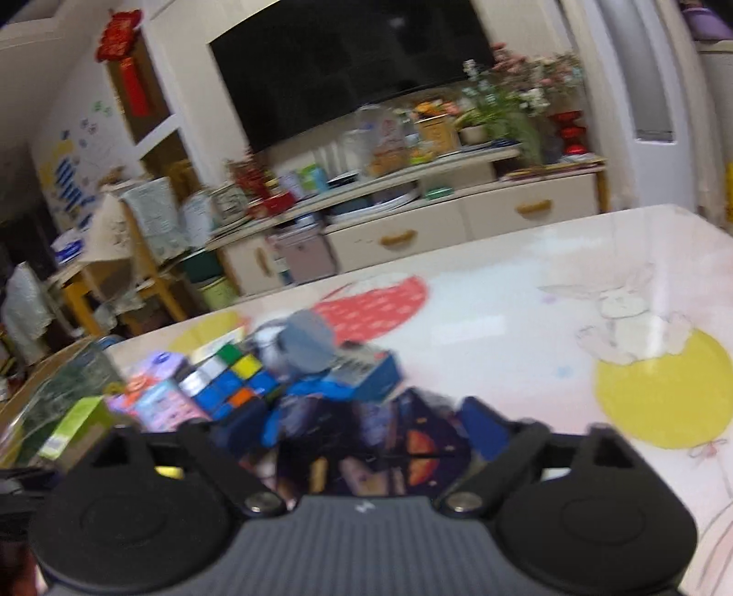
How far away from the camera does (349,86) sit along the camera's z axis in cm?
113.7

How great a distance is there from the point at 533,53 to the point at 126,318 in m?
2.285

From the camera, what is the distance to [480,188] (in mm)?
1062

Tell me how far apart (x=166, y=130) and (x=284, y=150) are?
72.1 cm

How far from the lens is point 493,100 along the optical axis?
39.81 inches

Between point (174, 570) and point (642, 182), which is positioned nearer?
point (174, 570)

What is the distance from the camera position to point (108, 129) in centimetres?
138.7

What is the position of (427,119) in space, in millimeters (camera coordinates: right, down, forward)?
(228, -741, 1083)

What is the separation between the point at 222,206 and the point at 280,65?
695 millimetres

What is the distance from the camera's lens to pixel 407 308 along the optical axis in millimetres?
311

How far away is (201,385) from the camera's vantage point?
0.198 meters

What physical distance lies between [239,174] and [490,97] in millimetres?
1147

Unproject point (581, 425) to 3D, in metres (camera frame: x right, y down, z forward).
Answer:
(0.114, 0.055, 0.148)

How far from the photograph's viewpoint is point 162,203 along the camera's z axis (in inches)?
55.13

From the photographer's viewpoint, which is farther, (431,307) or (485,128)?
(485,128)

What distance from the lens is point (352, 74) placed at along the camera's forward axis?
3.619 feet

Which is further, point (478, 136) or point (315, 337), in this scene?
point (478, 136)

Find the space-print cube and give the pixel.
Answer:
(380,453)
